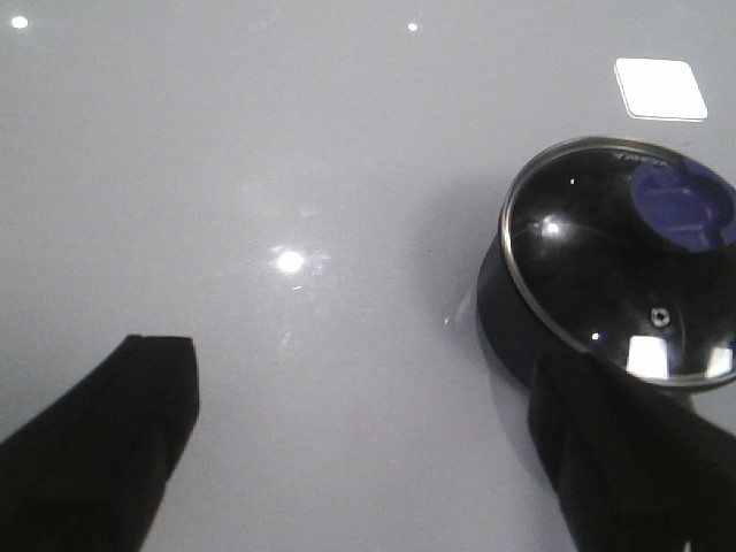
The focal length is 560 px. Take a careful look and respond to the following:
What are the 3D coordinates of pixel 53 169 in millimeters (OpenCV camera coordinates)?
(-252, -65, 454)

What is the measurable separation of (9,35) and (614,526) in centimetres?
63.1

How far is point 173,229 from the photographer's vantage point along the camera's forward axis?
435 mm

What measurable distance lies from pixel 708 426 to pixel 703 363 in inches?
11.00

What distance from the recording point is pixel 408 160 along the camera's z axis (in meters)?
0.489

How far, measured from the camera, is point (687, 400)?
39.3 centimetres

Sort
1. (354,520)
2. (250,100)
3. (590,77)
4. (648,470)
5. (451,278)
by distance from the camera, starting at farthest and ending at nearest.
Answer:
(590,77), (250,100), (451,278), (354,520), (648,470)

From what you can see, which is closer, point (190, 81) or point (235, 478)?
point (235, 478)

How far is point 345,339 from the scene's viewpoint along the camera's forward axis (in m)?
0.399

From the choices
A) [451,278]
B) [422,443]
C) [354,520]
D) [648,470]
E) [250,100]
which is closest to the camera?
[648,470]

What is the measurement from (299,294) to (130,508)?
34.1 centimetres

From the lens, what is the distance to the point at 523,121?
0.523 metres

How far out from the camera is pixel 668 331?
0.319 metres

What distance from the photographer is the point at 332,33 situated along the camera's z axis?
0.566 meters

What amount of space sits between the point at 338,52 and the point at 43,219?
30.1 centimetres

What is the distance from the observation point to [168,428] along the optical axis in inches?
3.46

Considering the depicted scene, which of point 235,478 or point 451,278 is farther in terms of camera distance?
point 451,278

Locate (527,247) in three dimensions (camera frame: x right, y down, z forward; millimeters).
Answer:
(98, -2, 350)

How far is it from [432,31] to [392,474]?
42.9cm

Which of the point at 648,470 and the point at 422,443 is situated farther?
the point at 422,443

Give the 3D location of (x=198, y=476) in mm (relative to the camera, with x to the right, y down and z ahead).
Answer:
(-104, 138, 348)

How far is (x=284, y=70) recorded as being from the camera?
0.533 meters

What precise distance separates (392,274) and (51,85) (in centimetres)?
34.6
